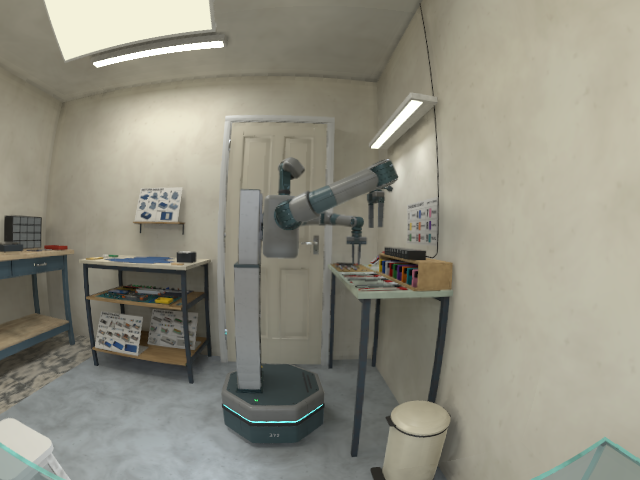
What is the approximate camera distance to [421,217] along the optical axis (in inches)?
61.31

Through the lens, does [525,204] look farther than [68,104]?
No

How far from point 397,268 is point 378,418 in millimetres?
934

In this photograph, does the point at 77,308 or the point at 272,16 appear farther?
the point at 77,308

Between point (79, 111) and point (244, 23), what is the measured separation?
2.120m

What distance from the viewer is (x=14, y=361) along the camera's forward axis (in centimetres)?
135.8

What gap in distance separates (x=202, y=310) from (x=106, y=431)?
136.4 centimetres

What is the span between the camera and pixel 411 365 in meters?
1.577

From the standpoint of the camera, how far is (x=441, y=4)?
109.6cm

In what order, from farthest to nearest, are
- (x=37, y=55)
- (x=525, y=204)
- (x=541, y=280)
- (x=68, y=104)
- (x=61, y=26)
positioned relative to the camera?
(x=68, y=104) > (x=37, y=55) > (x=61, y=26) > (x=525, y=204) > (x=541, y=280)

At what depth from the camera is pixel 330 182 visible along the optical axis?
90.62 inches

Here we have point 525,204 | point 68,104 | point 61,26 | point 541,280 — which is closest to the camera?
point 541,280

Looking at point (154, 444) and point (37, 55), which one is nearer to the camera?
point (154, 444)

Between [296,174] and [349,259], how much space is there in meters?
1.149

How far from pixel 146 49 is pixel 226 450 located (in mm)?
2667

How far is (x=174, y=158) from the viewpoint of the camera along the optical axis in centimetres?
232.0

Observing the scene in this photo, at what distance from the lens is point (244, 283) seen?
4.489ft

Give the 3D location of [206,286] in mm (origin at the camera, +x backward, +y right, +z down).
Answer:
(-2329, -941, 385)

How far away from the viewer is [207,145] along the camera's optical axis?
2342 mm

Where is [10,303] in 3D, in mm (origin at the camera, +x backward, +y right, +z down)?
(-1647, -2879, 591)

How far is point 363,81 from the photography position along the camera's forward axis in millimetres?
2434

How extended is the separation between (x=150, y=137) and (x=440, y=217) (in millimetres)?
2461

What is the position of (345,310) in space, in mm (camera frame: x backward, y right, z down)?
(-2457, 215, 594)
